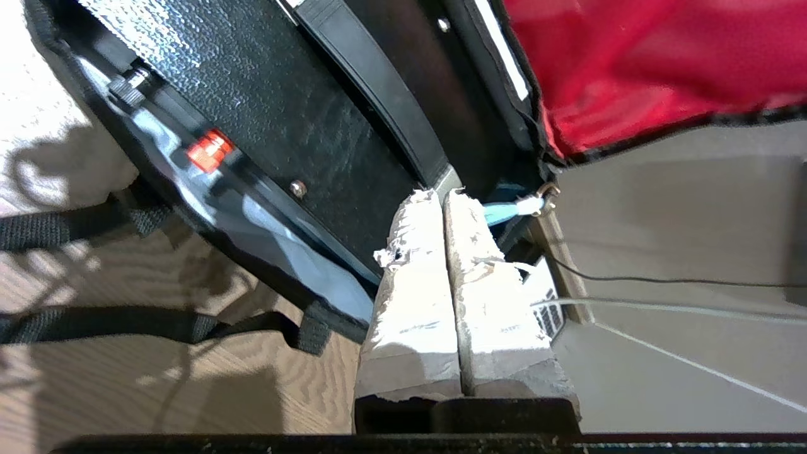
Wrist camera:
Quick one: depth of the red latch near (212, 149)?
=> 22.9 cm
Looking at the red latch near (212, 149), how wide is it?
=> 2.3 cm
